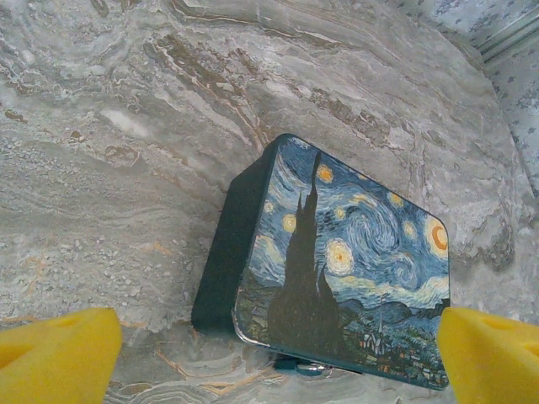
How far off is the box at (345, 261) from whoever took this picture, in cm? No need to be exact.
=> 21 centimeters
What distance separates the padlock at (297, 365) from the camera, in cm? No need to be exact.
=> 22 centimeters
